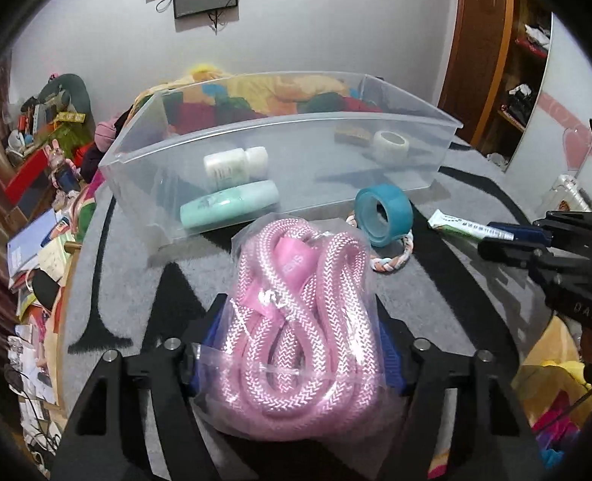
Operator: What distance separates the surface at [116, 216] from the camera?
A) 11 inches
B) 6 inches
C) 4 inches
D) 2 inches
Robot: B
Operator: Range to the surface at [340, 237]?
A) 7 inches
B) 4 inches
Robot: B
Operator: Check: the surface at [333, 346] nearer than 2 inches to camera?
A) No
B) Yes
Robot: A
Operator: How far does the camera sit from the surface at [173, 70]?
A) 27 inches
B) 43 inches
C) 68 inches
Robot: B
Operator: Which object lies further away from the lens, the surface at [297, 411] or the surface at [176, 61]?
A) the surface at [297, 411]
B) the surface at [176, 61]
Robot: B
